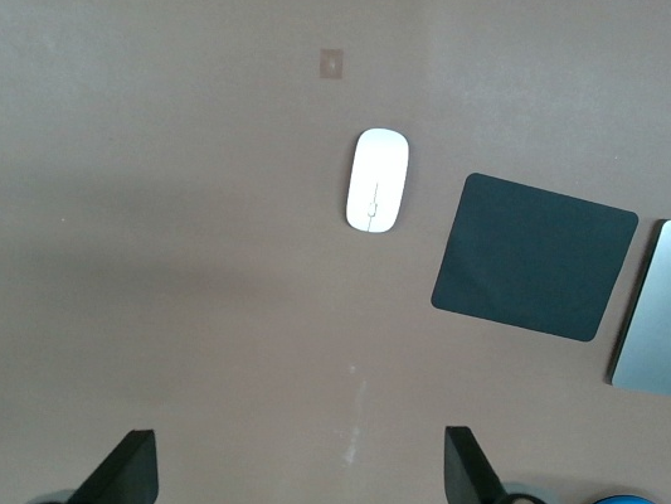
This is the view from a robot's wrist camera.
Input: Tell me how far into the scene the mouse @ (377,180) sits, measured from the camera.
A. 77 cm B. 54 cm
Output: B
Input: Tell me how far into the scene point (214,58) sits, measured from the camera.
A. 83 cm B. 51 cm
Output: B
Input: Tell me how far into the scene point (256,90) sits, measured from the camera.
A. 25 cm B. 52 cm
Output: B
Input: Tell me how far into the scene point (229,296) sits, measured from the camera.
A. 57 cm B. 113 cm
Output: A
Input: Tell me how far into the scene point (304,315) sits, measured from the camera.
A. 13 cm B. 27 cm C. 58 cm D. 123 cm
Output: C
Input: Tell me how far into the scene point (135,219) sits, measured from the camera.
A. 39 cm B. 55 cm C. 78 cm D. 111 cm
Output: B
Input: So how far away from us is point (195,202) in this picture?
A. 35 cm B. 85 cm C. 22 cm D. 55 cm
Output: D
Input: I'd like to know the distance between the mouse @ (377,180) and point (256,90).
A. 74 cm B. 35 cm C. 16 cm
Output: C
